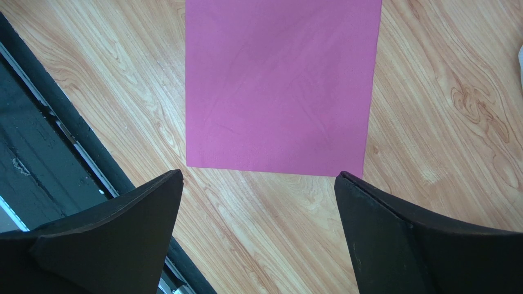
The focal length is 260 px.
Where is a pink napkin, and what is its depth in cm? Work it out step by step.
Location: (280, 58)
Edges: (186, 88), (371, 88)
Apparent size = 371 - 186 = 185 px
Real size ≈ 20.2 cm
Distance from the camera = focal length * real size / apparent size = 260 * 20.2 / 185 = 28.4 cm
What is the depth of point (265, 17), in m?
0.275
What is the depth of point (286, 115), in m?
0.290
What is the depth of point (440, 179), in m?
0.288
